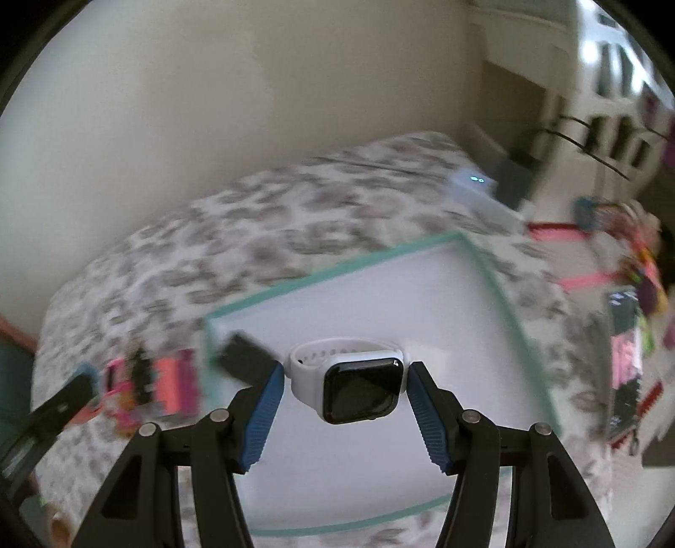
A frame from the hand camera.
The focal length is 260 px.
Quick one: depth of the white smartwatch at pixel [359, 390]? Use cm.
Roughly 10.0 cm

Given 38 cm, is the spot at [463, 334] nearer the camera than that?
Yes

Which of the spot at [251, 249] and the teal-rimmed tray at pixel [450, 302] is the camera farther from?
The spot at [251, 249]

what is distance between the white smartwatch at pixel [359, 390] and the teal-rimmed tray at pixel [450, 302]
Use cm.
Roughly 18.2 cm

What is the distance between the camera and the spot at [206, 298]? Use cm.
Roughly 30.3 cm

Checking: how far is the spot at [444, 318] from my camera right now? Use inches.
Roughly 9.5 in

